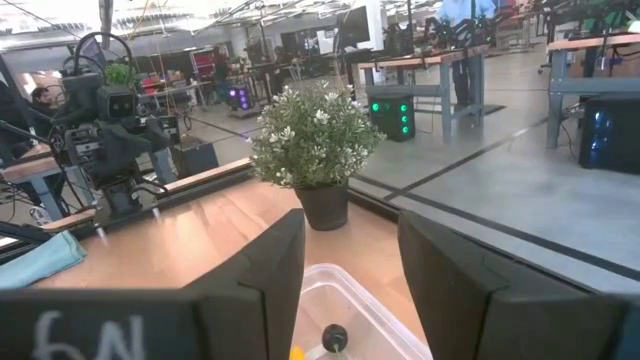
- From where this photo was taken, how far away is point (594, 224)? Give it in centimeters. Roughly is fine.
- 174 centimeters
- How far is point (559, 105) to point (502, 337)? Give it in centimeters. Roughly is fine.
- 347 centimeters
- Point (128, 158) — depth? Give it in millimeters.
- 537 millimeters
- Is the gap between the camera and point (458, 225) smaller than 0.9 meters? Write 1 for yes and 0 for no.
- 0
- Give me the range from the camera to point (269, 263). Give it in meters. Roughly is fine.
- 0.07 meters
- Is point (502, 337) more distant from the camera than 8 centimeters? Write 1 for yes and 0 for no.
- 0
